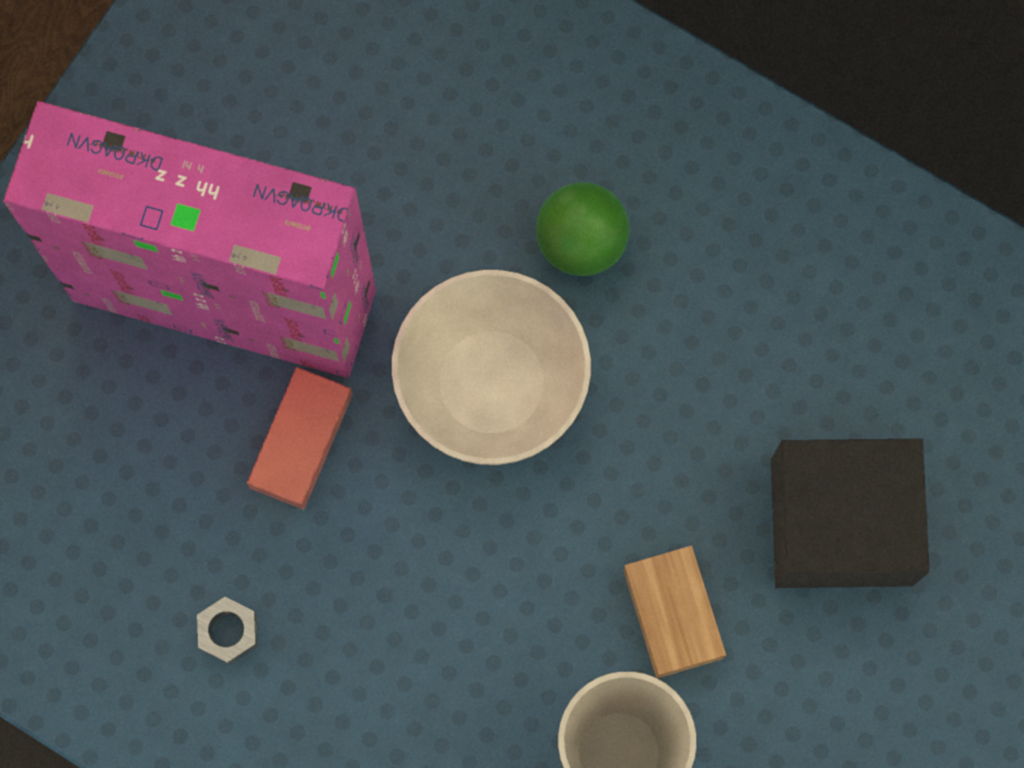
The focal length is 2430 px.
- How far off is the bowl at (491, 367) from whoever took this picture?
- Approximately 1.42 m.
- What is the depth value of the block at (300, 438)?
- Approximately 1.39 m.
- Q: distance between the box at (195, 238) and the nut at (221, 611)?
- Approximately 0.25 m.
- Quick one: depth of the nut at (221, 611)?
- Approximately 1.37 m.
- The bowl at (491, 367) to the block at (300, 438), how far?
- Approximately 0.12 m.
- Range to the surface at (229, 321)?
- Approximately 1.36 m.
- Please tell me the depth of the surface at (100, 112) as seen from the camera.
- Approximately 1.46 m.
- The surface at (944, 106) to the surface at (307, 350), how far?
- Approximately 0.68 m.
